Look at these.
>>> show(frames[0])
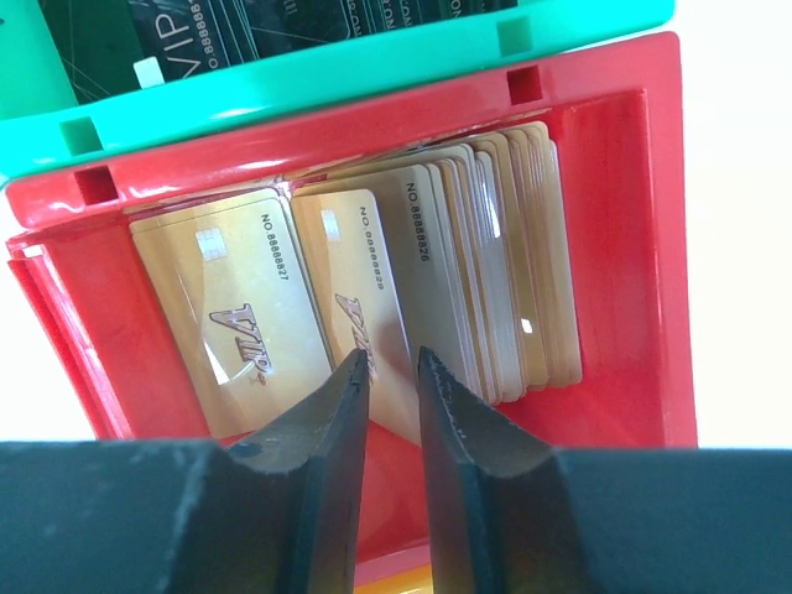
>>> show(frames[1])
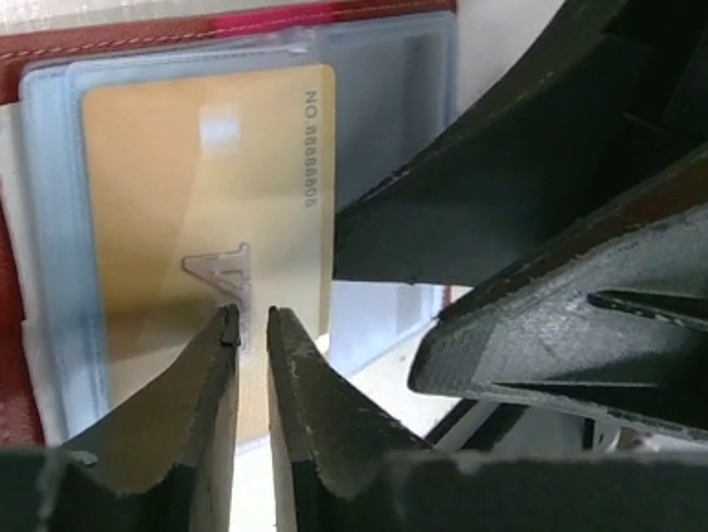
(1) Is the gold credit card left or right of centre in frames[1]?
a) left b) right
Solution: a
